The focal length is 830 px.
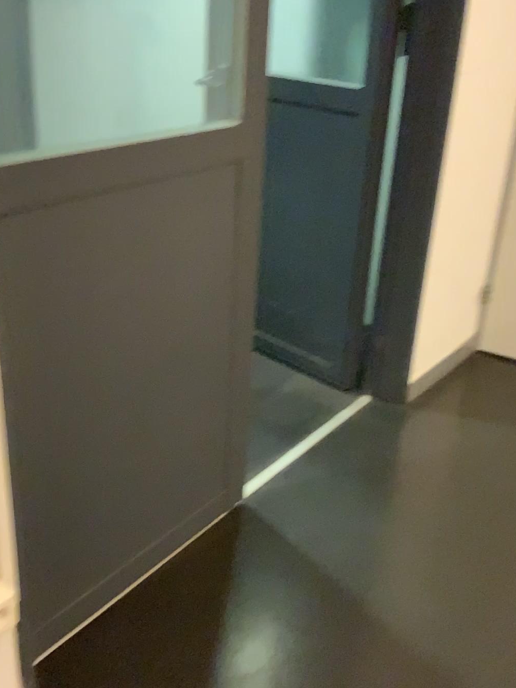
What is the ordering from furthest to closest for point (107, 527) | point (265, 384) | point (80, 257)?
point (265, 384), point (107, 527), point (80, 257)

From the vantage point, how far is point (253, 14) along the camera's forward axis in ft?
5.83

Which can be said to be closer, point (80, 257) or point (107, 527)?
point (80, 257)

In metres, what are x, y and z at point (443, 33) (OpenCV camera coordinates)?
(0.55, -0.92, 2.51)

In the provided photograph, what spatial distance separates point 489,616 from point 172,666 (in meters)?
0.76

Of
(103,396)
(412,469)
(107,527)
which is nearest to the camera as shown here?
(103,396)

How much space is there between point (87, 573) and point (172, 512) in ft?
0.95

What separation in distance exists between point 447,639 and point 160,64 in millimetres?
1368

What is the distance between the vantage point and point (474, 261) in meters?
3.09

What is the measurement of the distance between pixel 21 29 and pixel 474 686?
1.52 meters

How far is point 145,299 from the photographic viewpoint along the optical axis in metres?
1.71

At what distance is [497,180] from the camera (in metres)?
3.00

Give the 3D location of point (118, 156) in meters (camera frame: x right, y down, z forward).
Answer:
(-0.25, -0.34, 1.52)

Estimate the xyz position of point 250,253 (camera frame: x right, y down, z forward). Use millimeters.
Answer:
(-20, -217, 2001)

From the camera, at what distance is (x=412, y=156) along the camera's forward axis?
2.69 metres

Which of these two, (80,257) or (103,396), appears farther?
(103,396)

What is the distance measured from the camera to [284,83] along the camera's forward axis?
2.88 meters

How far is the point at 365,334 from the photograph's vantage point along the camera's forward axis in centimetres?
297

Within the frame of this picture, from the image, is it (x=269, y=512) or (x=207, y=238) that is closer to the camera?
(x=207, y=238)

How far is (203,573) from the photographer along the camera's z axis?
201cm

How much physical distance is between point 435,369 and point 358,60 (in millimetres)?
1122

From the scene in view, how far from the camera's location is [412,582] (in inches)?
79.8

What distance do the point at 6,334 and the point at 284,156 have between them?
1806 millimetres
